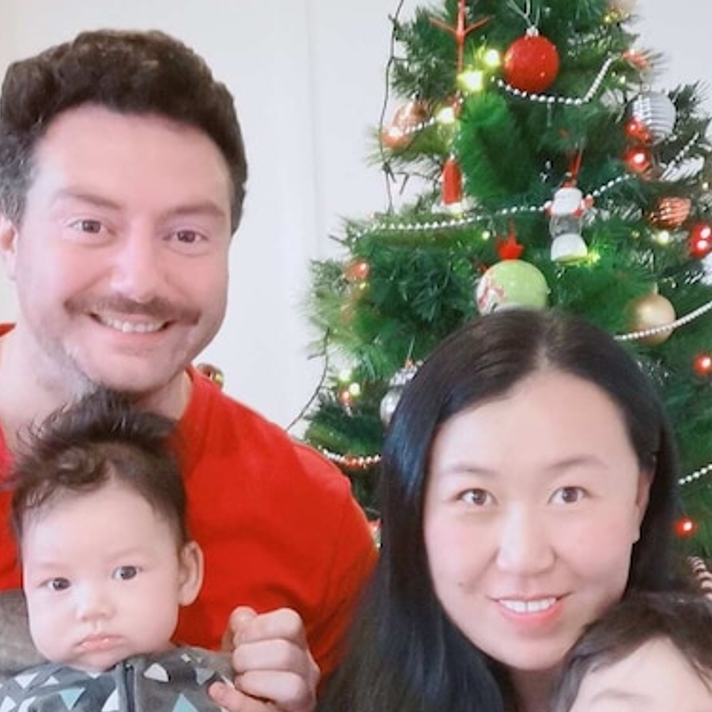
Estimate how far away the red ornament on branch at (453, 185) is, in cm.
190.0
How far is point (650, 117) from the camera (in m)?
1.92
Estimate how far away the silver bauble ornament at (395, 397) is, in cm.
187.4
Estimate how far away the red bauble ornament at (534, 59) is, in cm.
182.1
